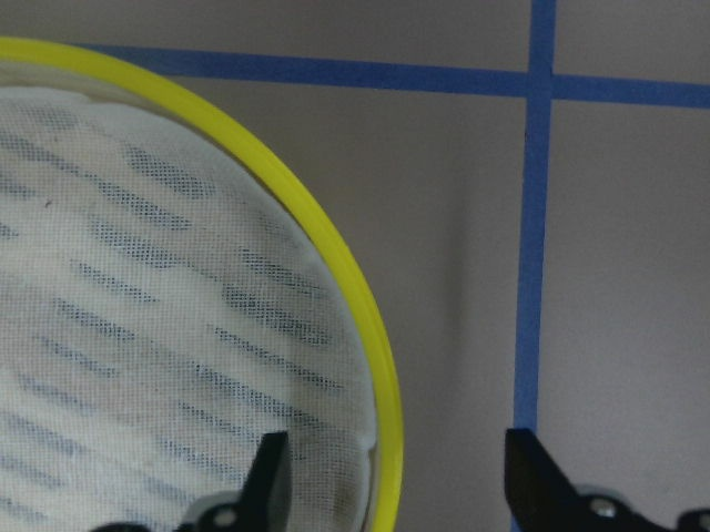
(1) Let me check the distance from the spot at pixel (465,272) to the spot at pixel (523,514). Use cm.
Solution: It comes to 9.3 cm.
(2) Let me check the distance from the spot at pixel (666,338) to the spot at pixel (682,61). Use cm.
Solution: It comes to 11.2 cm.
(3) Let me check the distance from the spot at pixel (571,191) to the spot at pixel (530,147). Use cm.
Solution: It comes to 2.4 cm.
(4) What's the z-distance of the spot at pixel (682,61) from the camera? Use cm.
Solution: Around 20.4 cm.
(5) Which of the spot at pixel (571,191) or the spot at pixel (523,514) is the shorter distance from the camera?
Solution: The spot at pixel (523,514) is nearer.
